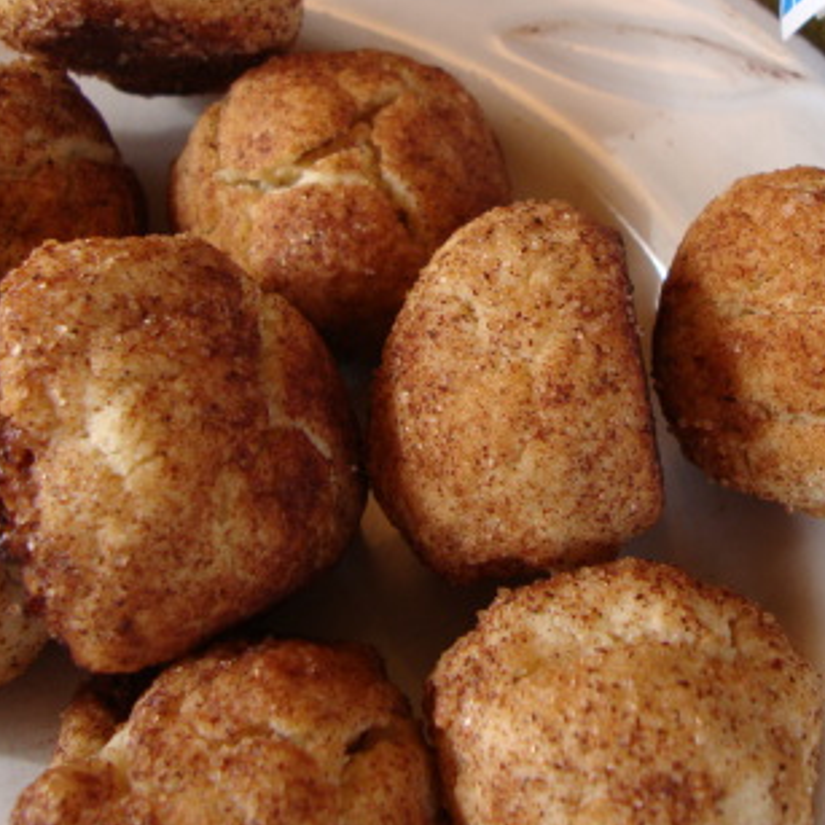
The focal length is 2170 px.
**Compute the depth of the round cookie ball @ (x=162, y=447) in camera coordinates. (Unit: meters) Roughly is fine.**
roughly 0.21 m

